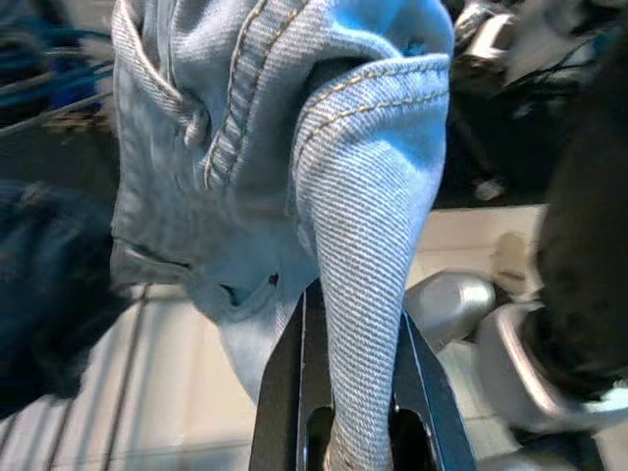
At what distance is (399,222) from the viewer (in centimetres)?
6.4

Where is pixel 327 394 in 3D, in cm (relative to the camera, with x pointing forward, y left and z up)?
(6.5, -0.1, -2.6)

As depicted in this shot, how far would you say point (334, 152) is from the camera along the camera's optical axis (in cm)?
6.3

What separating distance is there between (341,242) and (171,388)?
0.907m

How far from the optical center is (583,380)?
0.304 m

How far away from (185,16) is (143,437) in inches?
35.05

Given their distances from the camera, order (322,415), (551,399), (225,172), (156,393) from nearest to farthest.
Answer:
(322,415), (225,172), (551,399), (156,393)

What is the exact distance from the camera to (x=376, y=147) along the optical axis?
6.4 centimetres

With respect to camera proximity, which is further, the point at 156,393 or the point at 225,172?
the point at 156,393

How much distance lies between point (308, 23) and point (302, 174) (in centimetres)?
2.4

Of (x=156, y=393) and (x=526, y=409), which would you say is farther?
(x=156, y=393)

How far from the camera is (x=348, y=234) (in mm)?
63

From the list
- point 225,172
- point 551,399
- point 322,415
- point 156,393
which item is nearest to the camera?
point 322,415

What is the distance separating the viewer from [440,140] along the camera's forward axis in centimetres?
7.3

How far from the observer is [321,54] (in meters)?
0.067

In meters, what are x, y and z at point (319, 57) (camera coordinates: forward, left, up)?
(0.067, 0.000, 0.029)

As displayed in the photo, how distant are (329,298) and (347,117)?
29 mm

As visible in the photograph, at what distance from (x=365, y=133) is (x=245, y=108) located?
1.06 inches

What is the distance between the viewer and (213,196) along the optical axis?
0.104 m

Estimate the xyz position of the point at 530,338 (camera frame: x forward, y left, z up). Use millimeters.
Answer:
(333, -177, -89)

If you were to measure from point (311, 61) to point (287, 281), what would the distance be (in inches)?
3.30

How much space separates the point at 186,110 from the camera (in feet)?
0.300

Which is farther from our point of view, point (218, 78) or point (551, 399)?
point (551, 399)
